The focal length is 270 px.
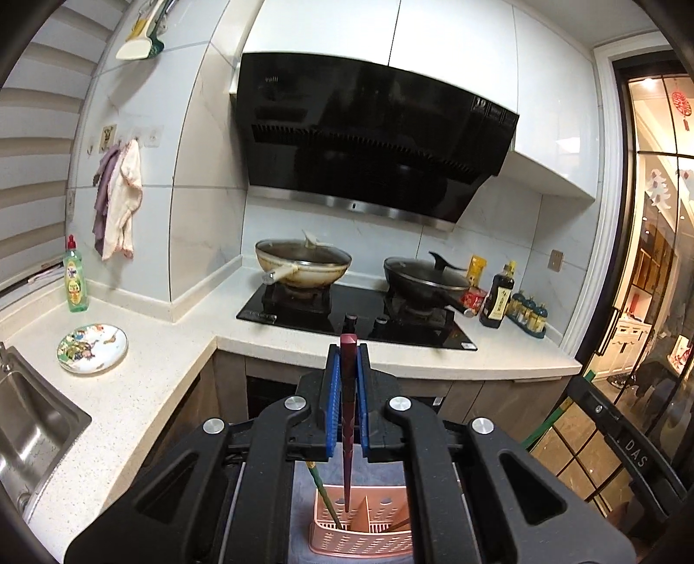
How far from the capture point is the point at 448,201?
3.249 ft

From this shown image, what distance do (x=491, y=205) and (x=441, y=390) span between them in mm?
903

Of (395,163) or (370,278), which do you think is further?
(370,278)

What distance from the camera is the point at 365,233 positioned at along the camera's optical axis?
114.3cm

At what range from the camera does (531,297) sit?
3.401ft

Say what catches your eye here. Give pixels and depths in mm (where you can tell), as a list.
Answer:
- green chopstick (323, 495): 230 mm
- pink utensil basket (360, 538)
- dark red chopstick (347, 434)
- kitchen counter (143, 417): 310 mm

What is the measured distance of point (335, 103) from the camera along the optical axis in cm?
65.7

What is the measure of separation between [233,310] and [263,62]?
30.11 inches

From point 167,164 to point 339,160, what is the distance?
604mm

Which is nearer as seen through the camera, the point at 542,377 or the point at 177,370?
the point at 177,370

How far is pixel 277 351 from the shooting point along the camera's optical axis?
630mm

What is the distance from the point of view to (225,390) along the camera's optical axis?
68.7 centimetres

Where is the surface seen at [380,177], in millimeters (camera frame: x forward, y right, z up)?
(952, 125, 393)

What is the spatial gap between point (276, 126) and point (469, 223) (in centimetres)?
92.9

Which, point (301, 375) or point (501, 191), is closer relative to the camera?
point (301, 375)

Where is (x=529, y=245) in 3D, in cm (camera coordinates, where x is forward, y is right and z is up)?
(118.3, 97.4, 19.4)

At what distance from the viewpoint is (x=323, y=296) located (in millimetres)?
927

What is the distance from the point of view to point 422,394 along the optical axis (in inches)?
27.97
